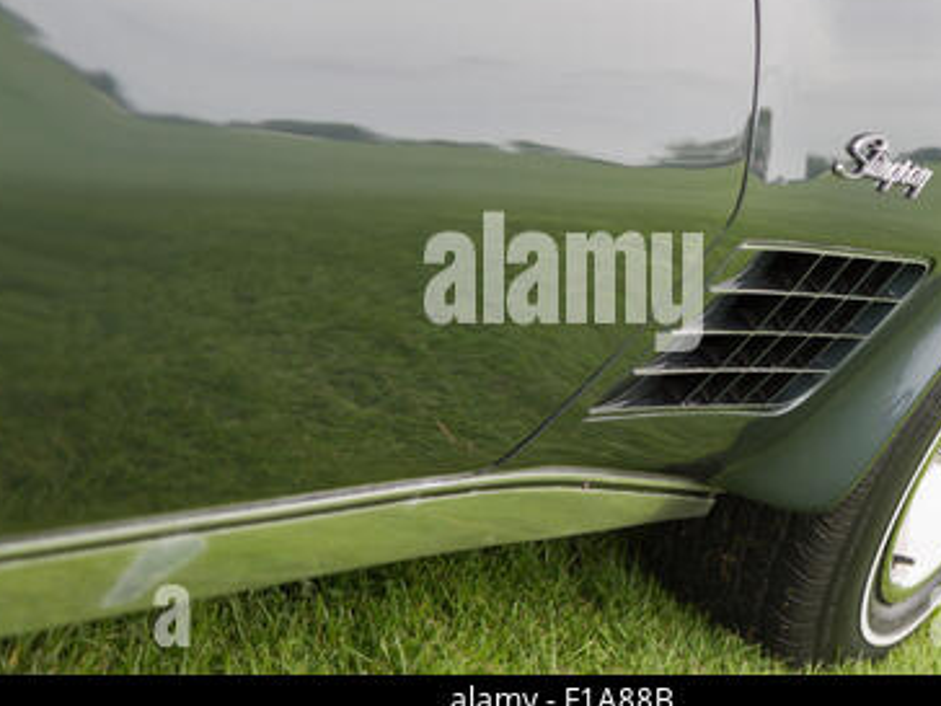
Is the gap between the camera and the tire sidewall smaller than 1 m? no
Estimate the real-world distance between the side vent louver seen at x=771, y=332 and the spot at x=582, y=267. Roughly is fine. 0.3 m
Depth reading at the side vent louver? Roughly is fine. 1.8 m
